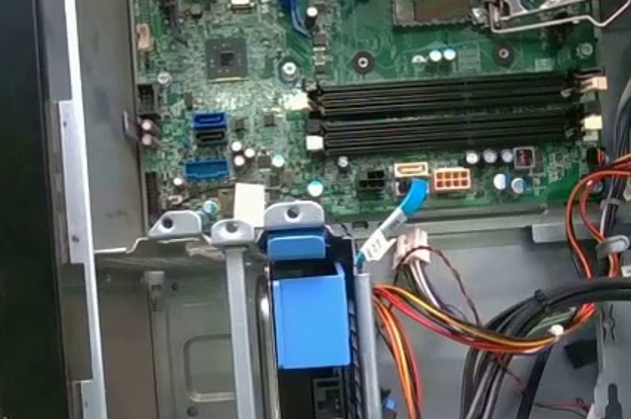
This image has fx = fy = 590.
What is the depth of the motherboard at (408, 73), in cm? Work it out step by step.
Real span ~ 23.4 cm
Edges: (138, 73), (587, 73)
Span in the image = 587 - 138 = 449 px
Distance from the camera = focal length * real span / span in the image = 590 * 23.4 / 449 = 30.7 cm
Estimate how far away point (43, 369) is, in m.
0.153
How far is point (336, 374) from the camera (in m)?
0.176
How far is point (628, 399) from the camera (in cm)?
27.0
